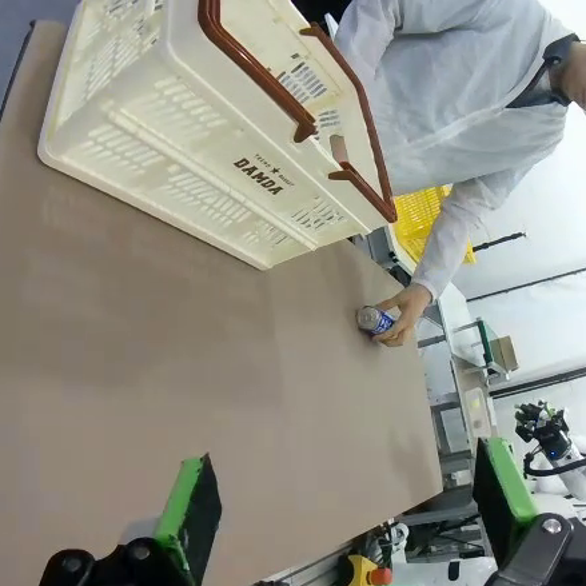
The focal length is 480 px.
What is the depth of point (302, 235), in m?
0.604
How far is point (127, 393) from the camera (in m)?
0.411
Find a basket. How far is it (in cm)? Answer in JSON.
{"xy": [215, 114], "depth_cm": 36.4}
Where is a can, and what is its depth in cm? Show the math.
Location: (373, 321)
Endpoints: (357, 312), (388, 328)
Apparent span = √((388 - 357)² + (328 - 312)²) = 35 px
True span ≈ 7.0 cm
Distance from the camera = focal length × true span / apparent span = 480 × 7.0 / 35 = 96.0 cm
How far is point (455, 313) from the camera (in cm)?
311.7
